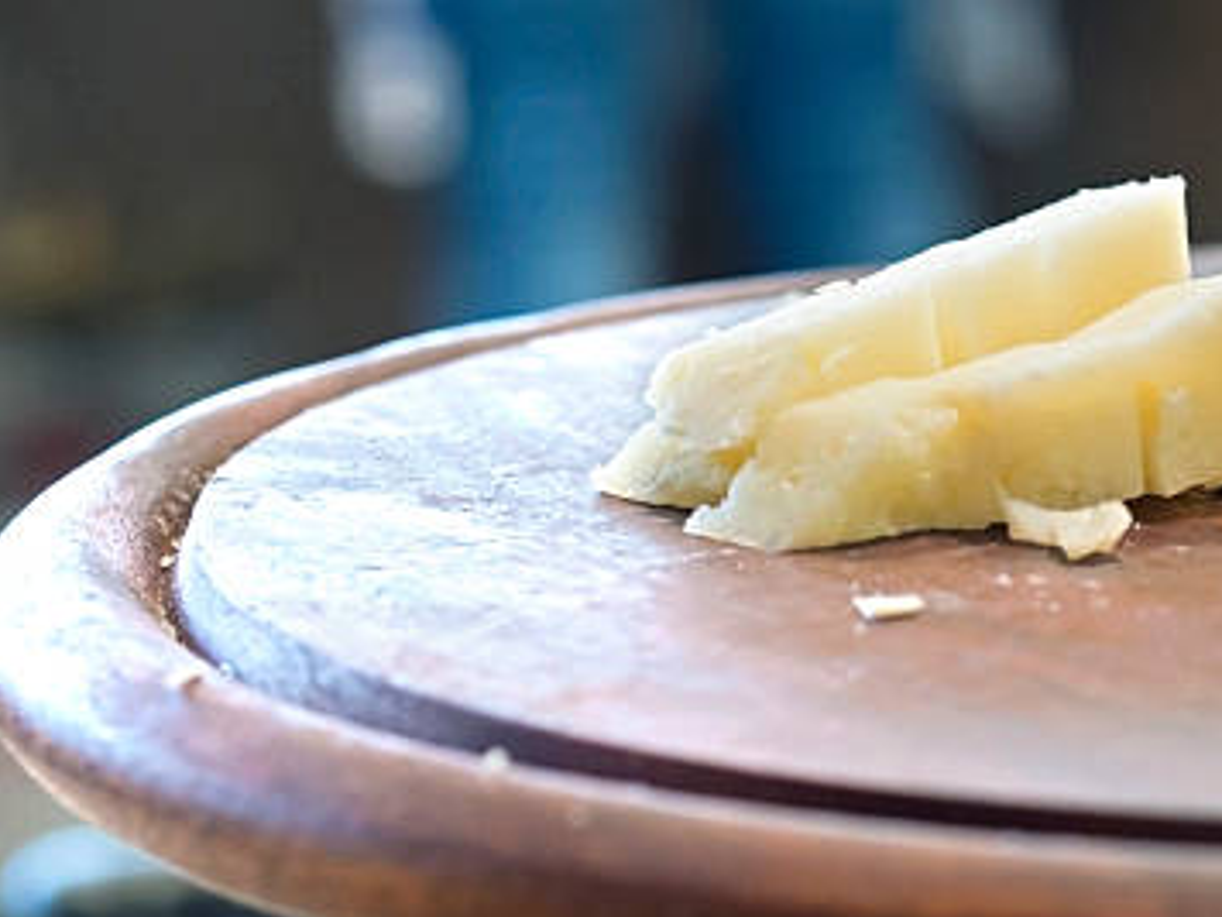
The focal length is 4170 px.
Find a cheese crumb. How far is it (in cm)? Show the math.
Location: (1069, 527)
Opposite edges: (1007, 523), (1127, 530)
Size in pixels = sqrt((1127 - 1007)^2 + (530 - 523)^2) = 120 px
Real size: about 1.2 cm
Distance from the camera = focal length * real size / size in pixels = 4170 * 1.2 / 120 = 41.7 cm
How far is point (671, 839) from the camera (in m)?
0.334
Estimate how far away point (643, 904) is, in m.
0.332
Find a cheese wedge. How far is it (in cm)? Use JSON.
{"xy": [1031, 427], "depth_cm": 42.1}
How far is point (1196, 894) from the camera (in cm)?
32.4
